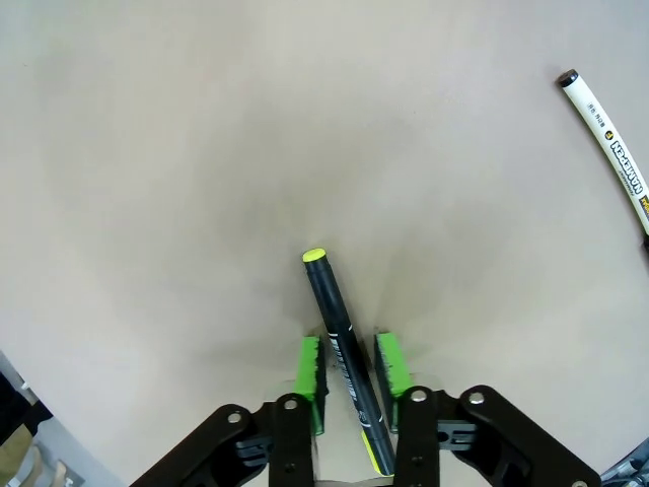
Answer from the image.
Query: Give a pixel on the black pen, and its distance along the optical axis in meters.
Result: (338, 325), 0.145 meters
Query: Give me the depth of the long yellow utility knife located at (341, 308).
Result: This image doesn't seem to have a long yellow utility knife in it.
